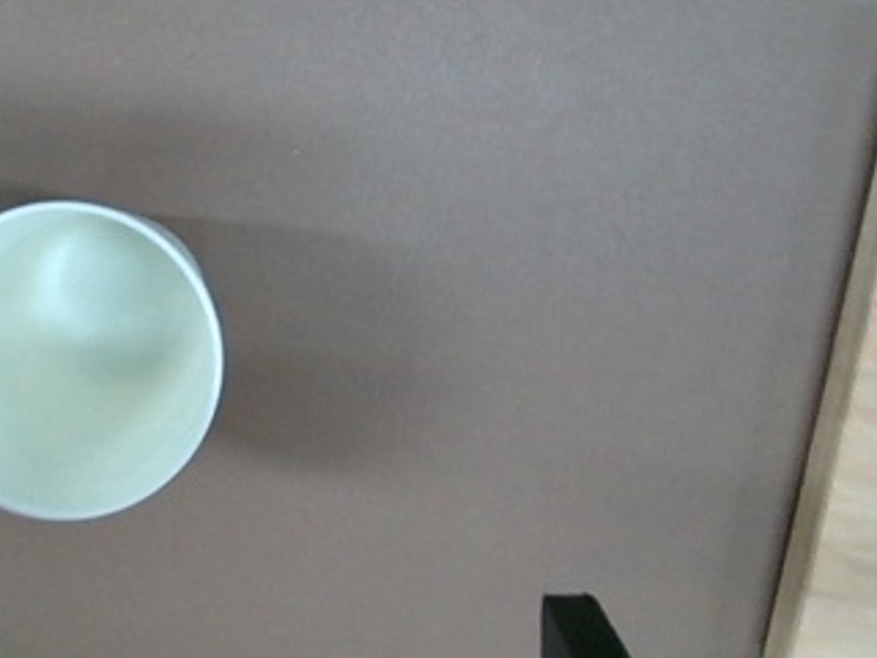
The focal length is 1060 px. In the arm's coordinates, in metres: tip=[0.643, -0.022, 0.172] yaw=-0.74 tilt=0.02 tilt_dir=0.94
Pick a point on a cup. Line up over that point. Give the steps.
Cup: pixel (61, 344)
Going straight down, the gripper lands at: (258, 369)
Offset right in the image ~ -0.060 m
Offset up in the image ~ 0.009 m
Image right, in the arm's axes = (cos(yaw), sin(yaw)) = (cos(-0.74), sin(-0.74)) = (0.738, -0.674)
Image up, in the arm's axes = (-sin(yaw), cos(yaw)) = (0.674, 0.738)
Move = offset right * image right + offset up * image up = -0.060 * (0.738, -0.674) + 0.009 * (0.674, 0.738) = (-0.038, 0.047) m
Target = tip + move = (0.643, -0.022) + (-0.038, 0.047) = (0.605, 0.025) m
Length of the move = sqrt((-0.038)**2 + 0.047**2) = 0.060 m
Lined up before the move (within 0.02 m)? 0.060 >= 0.02, so no
